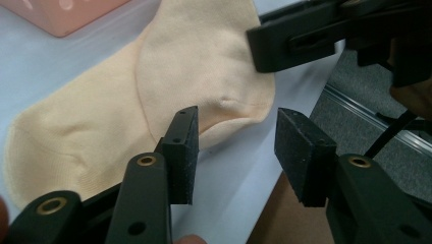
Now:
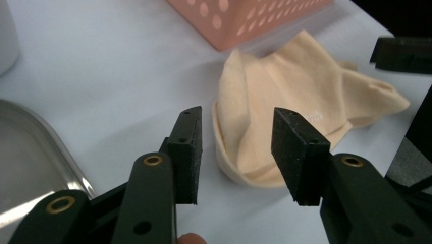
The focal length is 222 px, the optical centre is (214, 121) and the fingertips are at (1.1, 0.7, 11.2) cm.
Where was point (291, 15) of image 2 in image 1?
out of view
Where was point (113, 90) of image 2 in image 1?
out of view
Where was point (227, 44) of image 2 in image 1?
[60, 25]
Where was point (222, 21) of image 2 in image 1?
[30, 1]
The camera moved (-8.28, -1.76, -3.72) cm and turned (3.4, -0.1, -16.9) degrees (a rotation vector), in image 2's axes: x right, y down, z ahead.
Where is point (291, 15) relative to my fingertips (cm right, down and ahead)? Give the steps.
Same point in image 1: out of view, so can't triangulate
Depth: about 24.1 cm
Right of the camera: about 8.5 cm
Down from the camera: about -11.6 cm
Offset = (right, down, depth) - fingertips = (8.5, -11.6, 24.1) - (1.1, 0.7, 11.2) = (7.4, -12.3, 12.9) cm
Is that point where the fingertips would close? no
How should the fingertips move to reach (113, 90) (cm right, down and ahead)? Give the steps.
Same point in image 1: out of view, so can't triangulate
Depth: about 13.4 cm
Right of the camera = (x - centre x) * depth / focal length = (113 - 214) * 13.4 / 222 = -6.1 cm
Down from the camera = (y - centre y) * depth / focal length = (90 - 121) * 13.4 / 222 = -1.9 cm
Offset = (right, down, depth) - fingertips = (-6.1, -1.9, 13.4) - (1.1, 0.7, 11.2) = (-7.2, -2.6, 2.2) cm
Is that point where the fingertips would close? no
